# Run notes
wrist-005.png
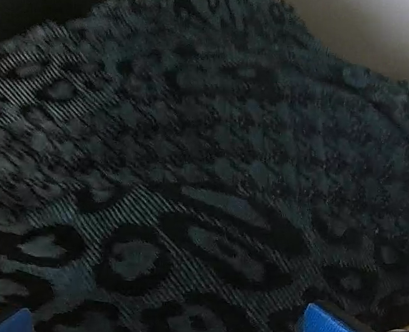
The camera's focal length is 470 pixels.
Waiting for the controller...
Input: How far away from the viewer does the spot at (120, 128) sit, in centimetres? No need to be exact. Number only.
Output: 21
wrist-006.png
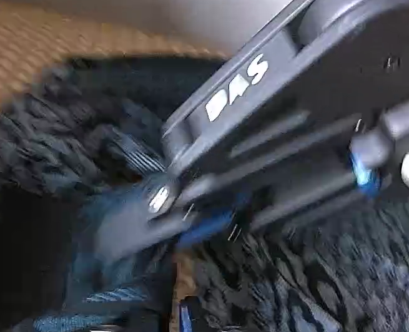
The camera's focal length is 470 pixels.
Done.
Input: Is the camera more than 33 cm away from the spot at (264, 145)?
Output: No.
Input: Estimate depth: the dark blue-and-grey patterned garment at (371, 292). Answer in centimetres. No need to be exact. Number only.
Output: 30
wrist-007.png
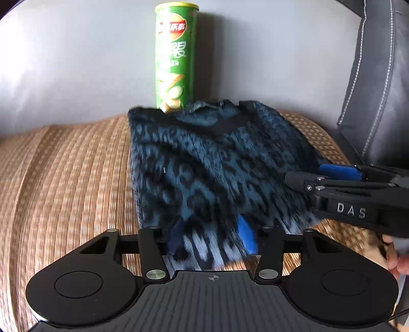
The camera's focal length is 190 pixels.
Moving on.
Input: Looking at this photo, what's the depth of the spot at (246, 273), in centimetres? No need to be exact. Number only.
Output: 6
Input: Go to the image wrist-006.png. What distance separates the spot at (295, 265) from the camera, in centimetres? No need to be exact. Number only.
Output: 30
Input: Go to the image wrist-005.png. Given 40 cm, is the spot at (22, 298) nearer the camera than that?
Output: Yes.
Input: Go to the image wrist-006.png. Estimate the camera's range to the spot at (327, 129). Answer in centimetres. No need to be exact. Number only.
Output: 13
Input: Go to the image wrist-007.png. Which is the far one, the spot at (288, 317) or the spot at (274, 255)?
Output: spot at (274, 255)
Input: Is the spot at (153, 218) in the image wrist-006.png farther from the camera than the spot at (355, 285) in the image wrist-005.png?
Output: No.
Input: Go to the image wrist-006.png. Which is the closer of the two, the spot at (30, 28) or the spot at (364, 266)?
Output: spot at (364, 266)
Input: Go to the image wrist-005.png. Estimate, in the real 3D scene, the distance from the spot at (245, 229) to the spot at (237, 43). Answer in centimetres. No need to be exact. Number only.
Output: 11
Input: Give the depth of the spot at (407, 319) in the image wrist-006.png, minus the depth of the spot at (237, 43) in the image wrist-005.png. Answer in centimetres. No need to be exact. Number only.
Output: 5
